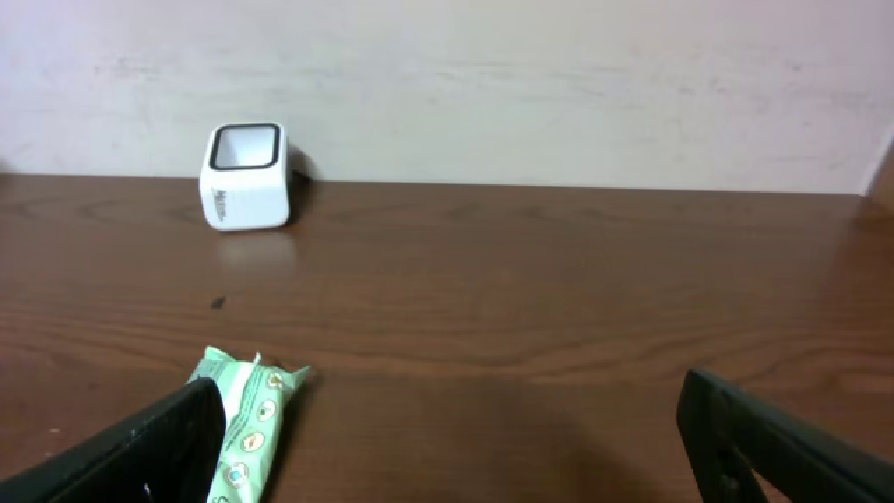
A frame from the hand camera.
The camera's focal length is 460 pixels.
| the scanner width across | 8.6cm. |
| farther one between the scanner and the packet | The scanner. |
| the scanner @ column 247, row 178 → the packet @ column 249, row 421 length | 28.0cm. |
